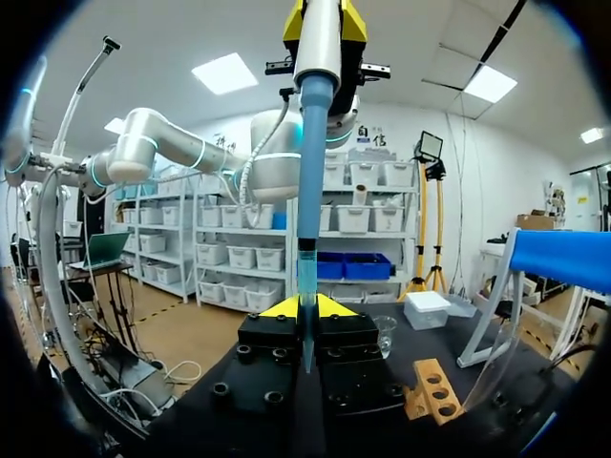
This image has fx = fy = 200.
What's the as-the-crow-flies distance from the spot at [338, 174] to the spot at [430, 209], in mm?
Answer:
about 1211mm
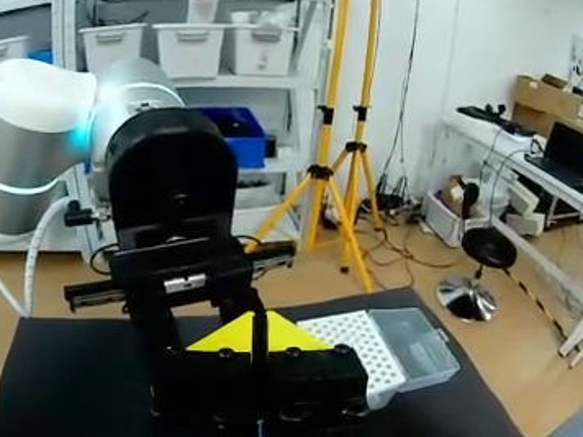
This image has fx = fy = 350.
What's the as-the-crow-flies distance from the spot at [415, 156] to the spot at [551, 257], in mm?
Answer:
about 1406mm
